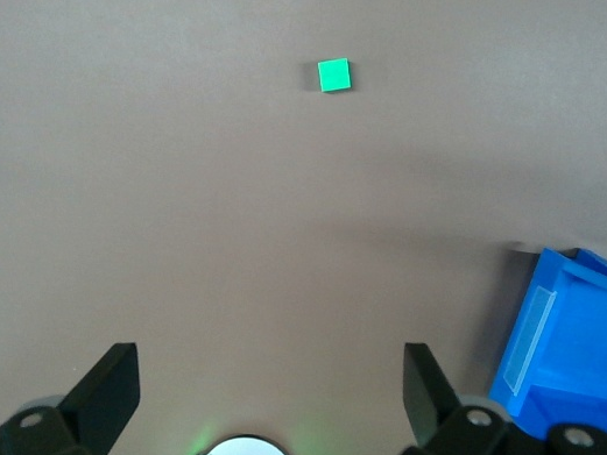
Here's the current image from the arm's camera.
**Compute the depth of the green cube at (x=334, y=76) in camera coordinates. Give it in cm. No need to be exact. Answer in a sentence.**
In camera coordinates, the green cube at (x=334, y=76) has a depth of 55 centimeters.

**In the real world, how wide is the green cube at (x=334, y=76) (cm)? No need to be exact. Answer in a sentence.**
To grasp the green cube at (x=334, y=76), the gripper must open about 4 centimeters.

